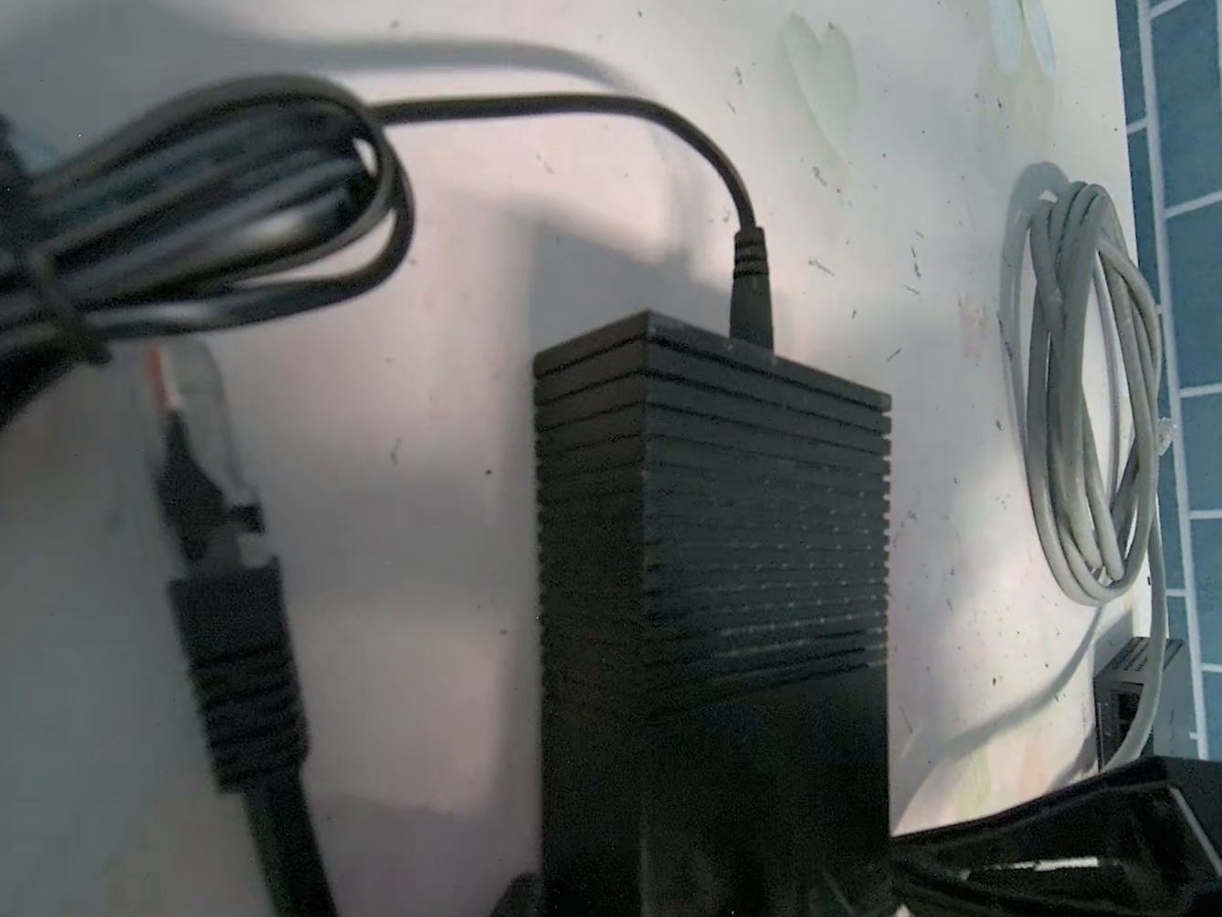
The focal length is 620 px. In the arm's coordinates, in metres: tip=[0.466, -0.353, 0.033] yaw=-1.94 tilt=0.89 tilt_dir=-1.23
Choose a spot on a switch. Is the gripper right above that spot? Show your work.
Switch: pixel (1121, 685)
Going straight down, the gripper lands at: (659, 900)
Gap right in the picture ~ 0.322 m
Gap up in the picture ~ -0.004 m
Picture right, in the arm's axes = (cos(yaw), sin(yaw)) = (cos(-1.94), sin(-1.94)) = (-0.361, -0.933)
Picture up, in the arm's axes = (-sin(yaw), cos(yaw)) = (0.933, -0.361)
Move = gap right * picture right + gap up * picture up = 0.322 * (-0.361, -0.933) + (-0.004) * (0.933, -0.361) = (-0.120, -0.299) m
Target = tip + move = (0.466, -0.353) + (-0.120, -0.299) = (0.346, -0.652) m
Length of the move = sqrt((-0.120)**2 + (-0.299)**2) = 0.322 m
Lined up (within 0.02 m)? 0.322 >= 0.02, so no
